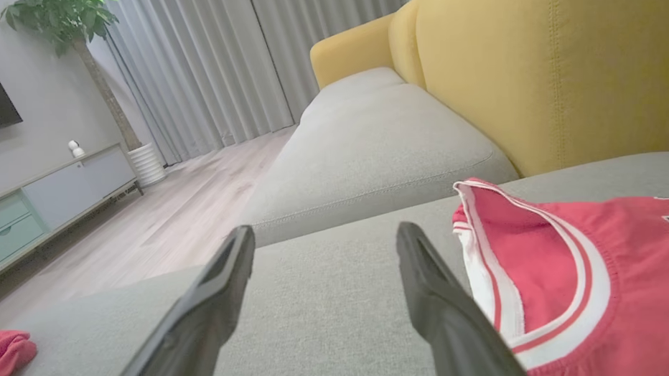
Q: Looking at this photo, what's the depth of the low TV cabinet at (4, 214)? Round it.
A: 6 ft
Q: So how far away from us is pixel (41, 80) in this picture? Round it.
A: 9 ft
Q: I'd like the distance from the camera to pixel (43, 257). Round it.
A: 8 ft
